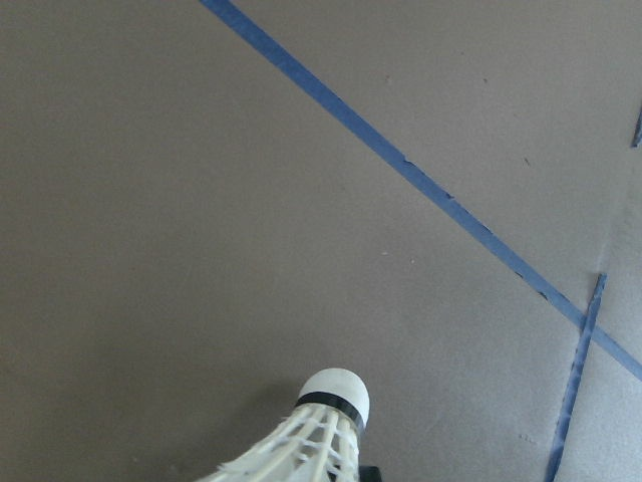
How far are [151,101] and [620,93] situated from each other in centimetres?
33.9

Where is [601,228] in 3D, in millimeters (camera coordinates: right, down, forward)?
(194, -15, 325)

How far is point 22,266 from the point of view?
0.158 metres

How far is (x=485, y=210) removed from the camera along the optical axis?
0.268 m

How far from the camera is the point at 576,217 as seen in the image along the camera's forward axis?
312 mm

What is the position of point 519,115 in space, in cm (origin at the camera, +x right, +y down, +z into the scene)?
(12.2, -8.2, 28.8)

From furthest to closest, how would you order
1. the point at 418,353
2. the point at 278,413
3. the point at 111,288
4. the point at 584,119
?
the point at 584,119 > the point at 418,353 > the point at 278,413 > the point at 111,288

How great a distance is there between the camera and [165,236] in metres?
0.177

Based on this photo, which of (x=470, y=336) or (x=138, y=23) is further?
(x=470, y=336)

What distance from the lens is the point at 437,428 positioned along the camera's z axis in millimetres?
242

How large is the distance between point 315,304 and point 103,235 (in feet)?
0.293

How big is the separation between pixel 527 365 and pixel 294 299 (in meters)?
0.162

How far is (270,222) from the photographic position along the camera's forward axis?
0.652 ft

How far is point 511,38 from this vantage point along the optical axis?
28.9 centimetres

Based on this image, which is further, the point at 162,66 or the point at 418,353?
the point at 418,353

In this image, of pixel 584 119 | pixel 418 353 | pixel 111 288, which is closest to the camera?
pixel 111 288

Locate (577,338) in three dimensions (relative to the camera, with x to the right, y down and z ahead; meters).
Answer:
(0.167, 0.058, 0.306)

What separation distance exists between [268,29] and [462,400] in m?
0.207

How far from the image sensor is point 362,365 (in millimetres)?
221

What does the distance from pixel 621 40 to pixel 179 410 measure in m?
0.398

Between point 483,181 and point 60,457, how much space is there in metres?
0.236

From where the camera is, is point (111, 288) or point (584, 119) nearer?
point (111, 288)

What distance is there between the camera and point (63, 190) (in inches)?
6.46
